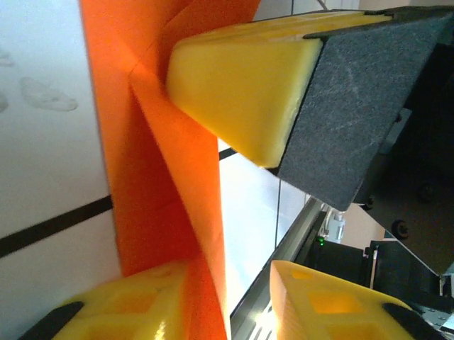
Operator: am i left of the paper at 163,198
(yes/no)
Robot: No
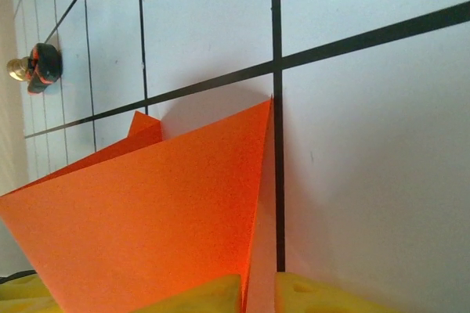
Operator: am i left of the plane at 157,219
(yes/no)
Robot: No
